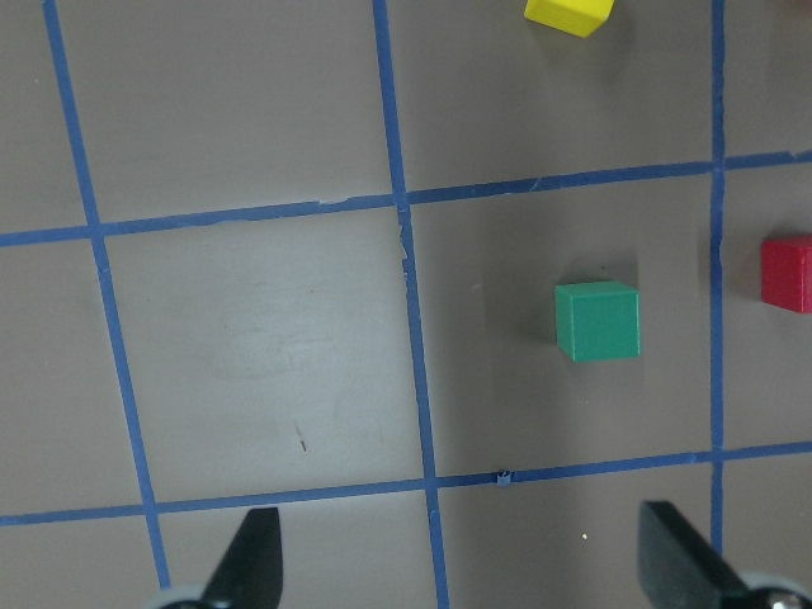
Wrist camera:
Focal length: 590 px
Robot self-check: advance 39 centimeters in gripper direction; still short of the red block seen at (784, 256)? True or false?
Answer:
false
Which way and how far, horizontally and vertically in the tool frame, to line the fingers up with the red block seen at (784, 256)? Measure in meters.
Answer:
right by 0.262 meters and up by 0.063 meters
